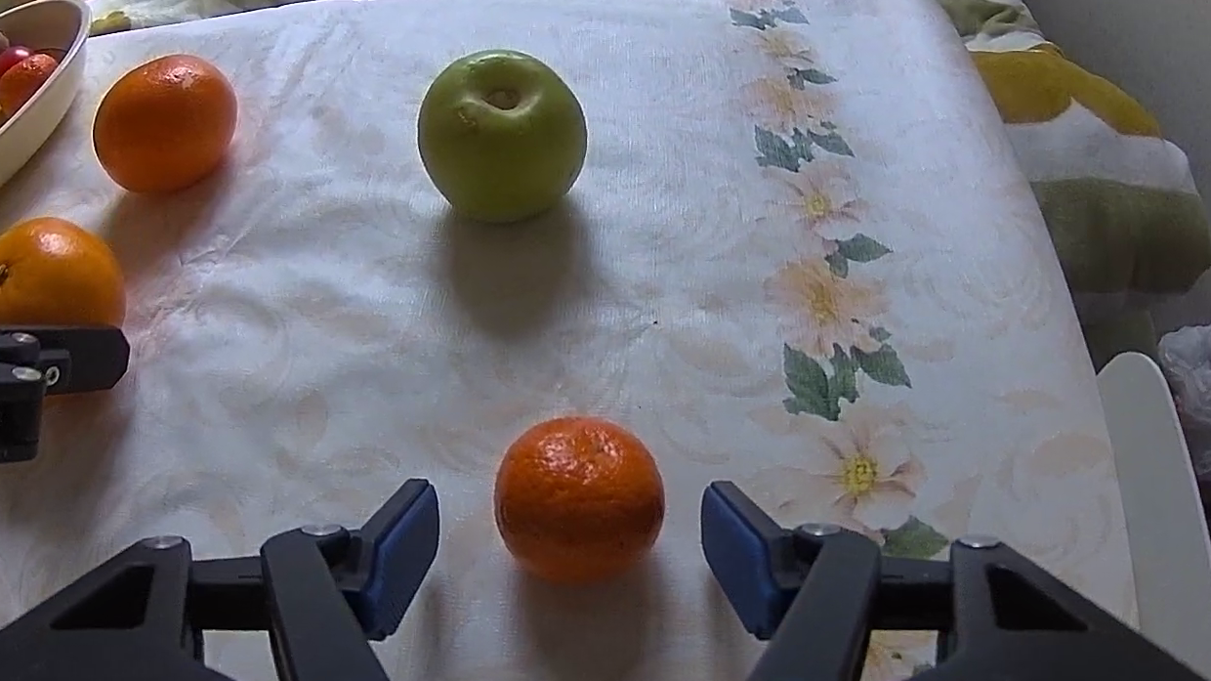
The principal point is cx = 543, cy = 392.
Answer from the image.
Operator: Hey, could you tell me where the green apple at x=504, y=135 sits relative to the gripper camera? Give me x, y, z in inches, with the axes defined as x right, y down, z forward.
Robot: -0.6, -2.0, 7.5
